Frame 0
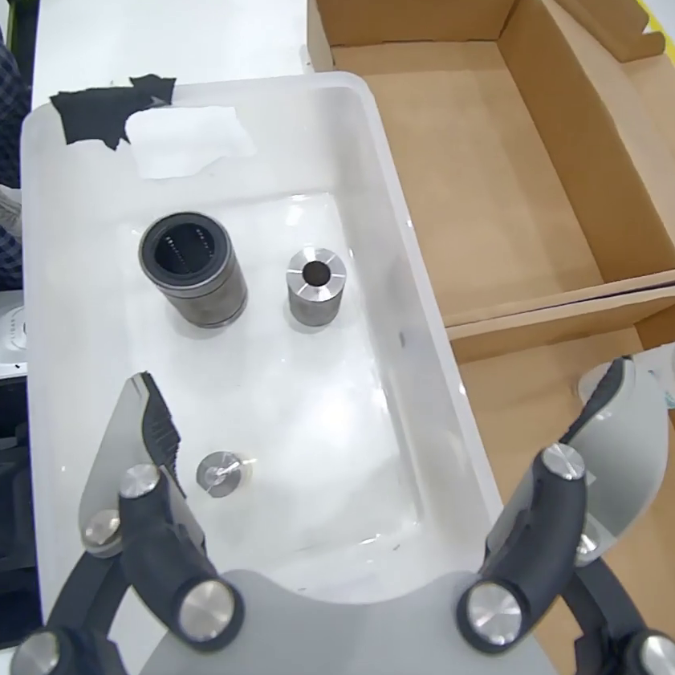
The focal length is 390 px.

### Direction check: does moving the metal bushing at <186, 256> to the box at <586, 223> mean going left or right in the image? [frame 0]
Right.

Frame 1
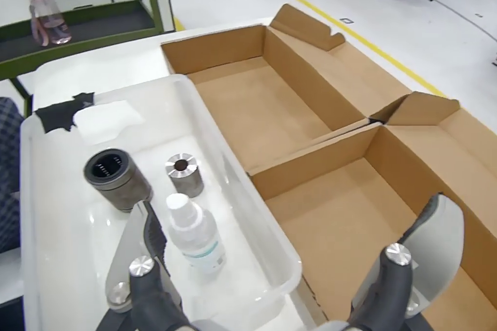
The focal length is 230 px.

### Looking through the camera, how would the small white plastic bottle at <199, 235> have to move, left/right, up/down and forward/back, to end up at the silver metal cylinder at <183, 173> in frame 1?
51 millimetres left, 55 millimetres up, 92 millimetres forward.

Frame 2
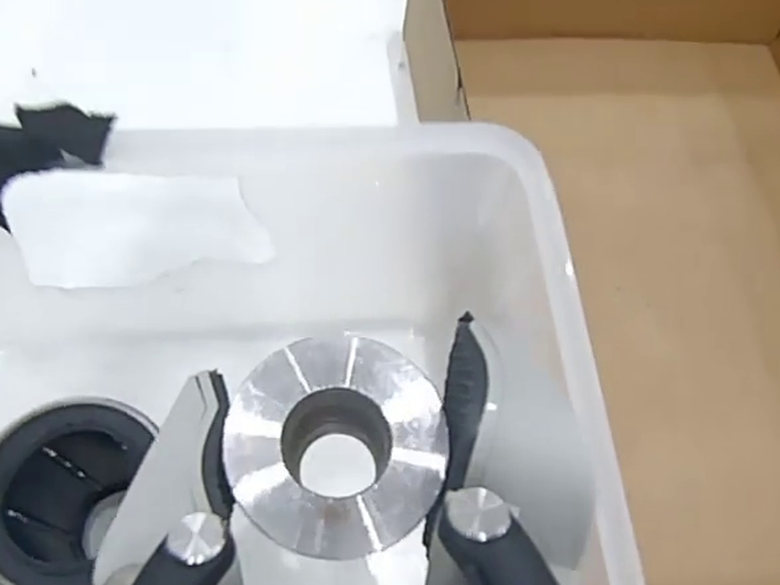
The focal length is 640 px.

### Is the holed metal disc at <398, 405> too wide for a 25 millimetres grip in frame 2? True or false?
True.

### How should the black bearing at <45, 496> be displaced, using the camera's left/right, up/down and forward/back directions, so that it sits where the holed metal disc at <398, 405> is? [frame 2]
96 millimetres right, 30 millimetres up, 69 millimetres back.

